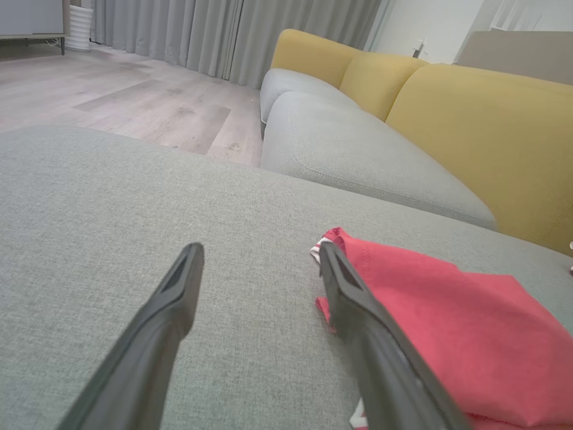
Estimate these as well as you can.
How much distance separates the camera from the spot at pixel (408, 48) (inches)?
91.5 in

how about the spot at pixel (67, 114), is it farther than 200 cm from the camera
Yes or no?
no

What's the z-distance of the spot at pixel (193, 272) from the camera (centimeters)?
8.7 cm

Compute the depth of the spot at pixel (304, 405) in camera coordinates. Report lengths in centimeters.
16.2 cm

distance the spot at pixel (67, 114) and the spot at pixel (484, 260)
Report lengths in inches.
65.8 in

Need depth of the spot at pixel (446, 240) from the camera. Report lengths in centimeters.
39.4 cm

